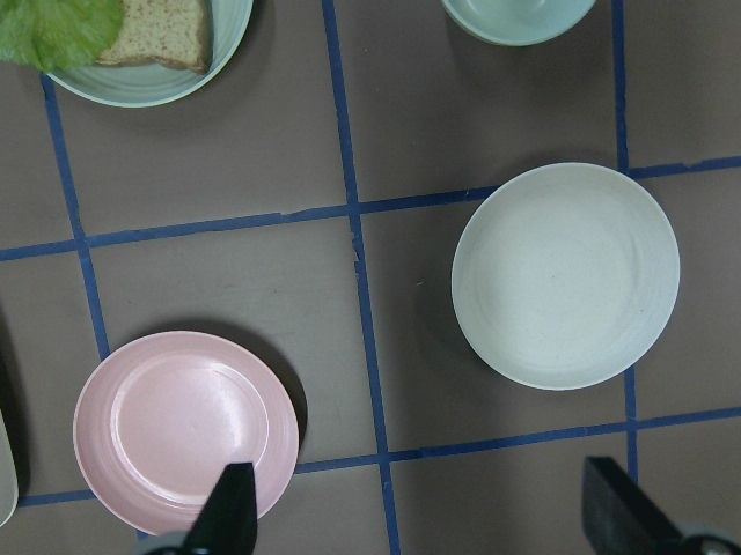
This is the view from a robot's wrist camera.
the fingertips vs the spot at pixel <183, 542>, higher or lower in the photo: Higher
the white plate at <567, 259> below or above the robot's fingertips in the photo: Above
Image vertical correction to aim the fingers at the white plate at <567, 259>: Up
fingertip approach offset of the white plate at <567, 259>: 33.4 cm
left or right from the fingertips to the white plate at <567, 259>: Right
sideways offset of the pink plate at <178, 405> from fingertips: Left 19.7 cm
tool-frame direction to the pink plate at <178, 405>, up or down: Down
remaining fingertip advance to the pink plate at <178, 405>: 33.1 cm
